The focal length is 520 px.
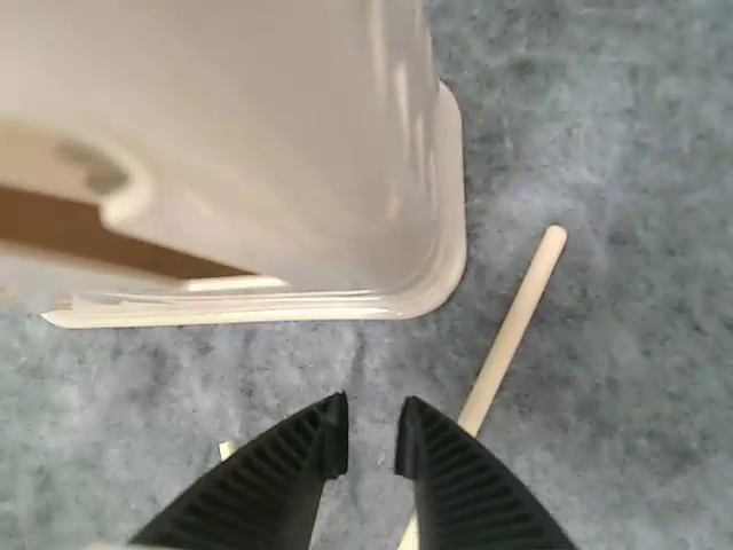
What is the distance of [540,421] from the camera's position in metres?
0.141

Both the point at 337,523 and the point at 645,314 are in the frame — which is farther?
the point at 337,523

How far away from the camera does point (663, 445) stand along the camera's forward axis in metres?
0.133

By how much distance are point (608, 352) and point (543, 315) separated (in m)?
0.018

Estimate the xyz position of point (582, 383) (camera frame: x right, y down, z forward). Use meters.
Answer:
(0.058, 0.030, 0.137)

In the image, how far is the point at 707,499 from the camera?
131 mm

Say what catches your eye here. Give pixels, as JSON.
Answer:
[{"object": "slanting chopstick", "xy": [509, 325]}]

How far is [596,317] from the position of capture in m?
0.135

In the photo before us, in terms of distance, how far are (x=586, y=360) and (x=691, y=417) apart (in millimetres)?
28

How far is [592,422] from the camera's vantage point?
0.137 m

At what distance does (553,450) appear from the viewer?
0.460 feet

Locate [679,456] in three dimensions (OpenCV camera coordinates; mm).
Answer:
(80, 47, 132)

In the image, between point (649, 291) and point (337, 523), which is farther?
point (337, 523)

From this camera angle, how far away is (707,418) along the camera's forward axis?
0.425 ft

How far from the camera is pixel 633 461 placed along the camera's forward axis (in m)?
0.135
